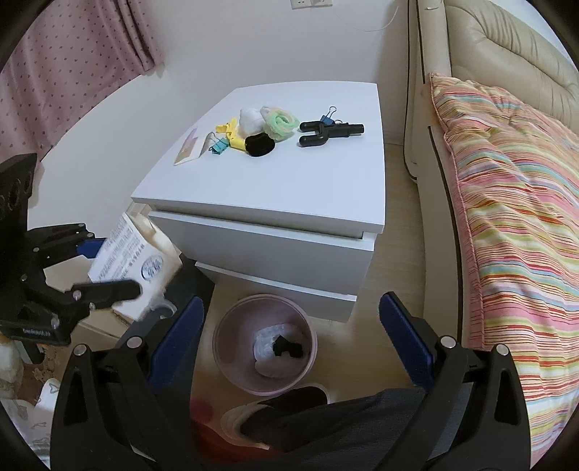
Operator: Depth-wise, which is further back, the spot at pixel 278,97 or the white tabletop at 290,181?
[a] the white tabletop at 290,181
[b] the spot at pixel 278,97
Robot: b
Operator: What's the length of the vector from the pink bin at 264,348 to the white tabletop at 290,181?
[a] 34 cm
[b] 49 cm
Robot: b
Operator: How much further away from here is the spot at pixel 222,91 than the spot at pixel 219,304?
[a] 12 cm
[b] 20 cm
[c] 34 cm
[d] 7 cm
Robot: c
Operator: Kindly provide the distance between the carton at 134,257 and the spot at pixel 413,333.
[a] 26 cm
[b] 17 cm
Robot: b
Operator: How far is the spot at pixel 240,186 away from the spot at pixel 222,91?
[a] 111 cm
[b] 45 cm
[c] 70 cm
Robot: a
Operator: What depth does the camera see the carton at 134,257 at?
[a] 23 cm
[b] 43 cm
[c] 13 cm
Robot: c
